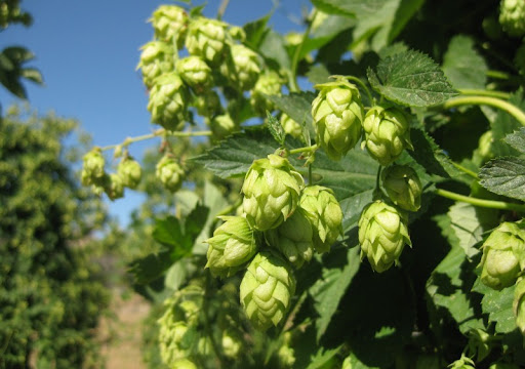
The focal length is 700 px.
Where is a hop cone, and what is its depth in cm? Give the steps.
Position in the image: (337, 117)
Endpoints: (337, 80), (337, 159)
Span in pixels = 159 - 80 = 79 px
Real span ≈ 3.3 cm
Distance from the camera = focal length · real span / span in pixels = 700 · 3.3 / 79 = 29.2 cm
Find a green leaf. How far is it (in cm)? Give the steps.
Position in the image: (332, 289)
Endpoints: (317, 339), (355, 247)
Span in pixels = √((355 - 317)² + (339 - 247)²) = 100 px
Real span ≈ 5.4 cm
Distance from the camera = focal length · real span / span in pixels = 700 · 5.4 / 100 = 37.8 cm
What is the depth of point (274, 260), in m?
0.297
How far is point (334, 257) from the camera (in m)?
0.393
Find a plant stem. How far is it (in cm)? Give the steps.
Position in the image: (157, 135)
Endpoints: (101, 148), (210, 131)
Span in pixels = √((210 - 101)² + (148 - 131)²) = 110 px
Real span ≈ 7.2 cm
Distance from the camera = focal length · real span / span in pixels = 700 · 7.2 / 110 = 45.8 cm
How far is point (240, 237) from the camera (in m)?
0.300
